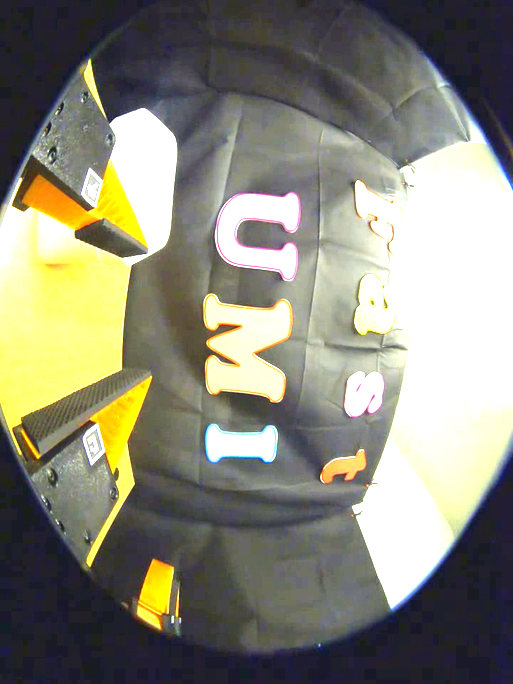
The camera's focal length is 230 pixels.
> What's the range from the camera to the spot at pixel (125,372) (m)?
0.130 metres
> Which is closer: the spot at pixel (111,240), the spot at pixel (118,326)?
the spot at pixel (111,240)
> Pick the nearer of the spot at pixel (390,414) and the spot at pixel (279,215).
the spot at pixel (279,215)
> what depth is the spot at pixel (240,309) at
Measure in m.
0.677 metres
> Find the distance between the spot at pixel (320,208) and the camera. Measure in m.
0.646 metres
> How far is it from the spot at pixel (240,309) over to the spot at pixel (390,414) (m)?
0.855 metres
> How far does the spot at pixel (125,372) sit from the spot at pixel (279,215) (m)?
0.690 metres
